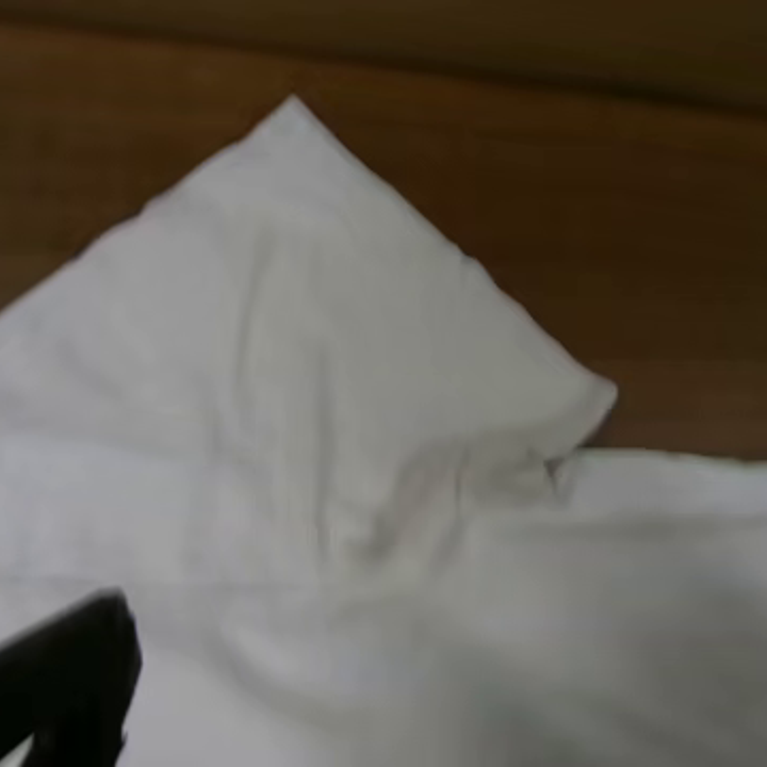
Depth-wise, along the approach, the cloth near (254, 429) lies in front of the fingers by 140 mm.
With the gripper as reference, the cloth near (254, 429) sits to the left.
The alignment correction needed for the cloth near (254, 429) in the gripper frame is 78 mm to the left and 48 mm down.
